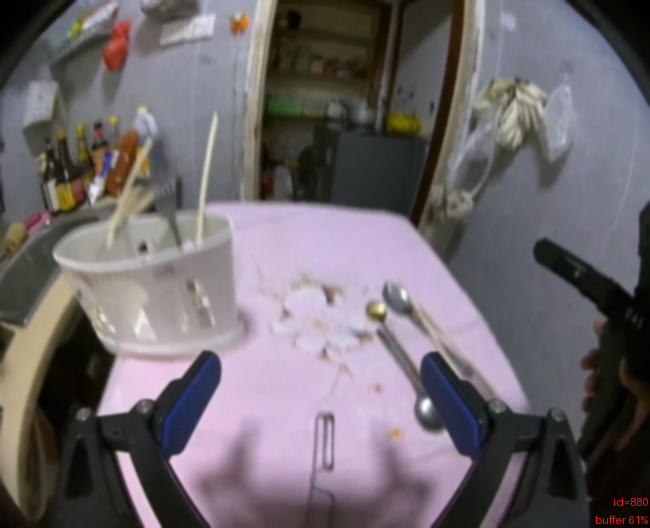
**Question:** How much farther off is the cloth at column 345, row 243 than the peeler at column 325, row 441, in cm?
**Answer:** 24.6 cm.

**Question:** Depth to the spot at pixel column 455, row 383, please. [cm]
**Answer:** 7.9 cm.

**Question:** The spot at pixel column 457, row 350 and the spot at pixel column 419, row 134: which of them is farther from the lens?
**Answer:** The spot at pixel column 419, row 134.

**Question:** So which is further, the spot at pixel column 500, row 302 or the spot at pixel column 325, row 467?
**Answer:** The spot at pixel column 500, row 302.

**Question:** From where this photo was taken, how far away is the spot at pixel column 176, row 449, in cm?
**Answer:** 5.7 cm.

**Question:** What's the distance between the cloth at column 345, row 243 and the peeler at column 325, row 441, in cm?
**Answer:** 31.9 cm.

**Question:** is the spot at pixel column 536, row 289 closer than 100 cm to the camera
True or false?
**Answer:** True.

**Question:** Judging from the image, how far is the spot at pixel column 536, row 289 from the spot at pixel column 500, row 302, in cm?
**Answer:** 16.6 cm.

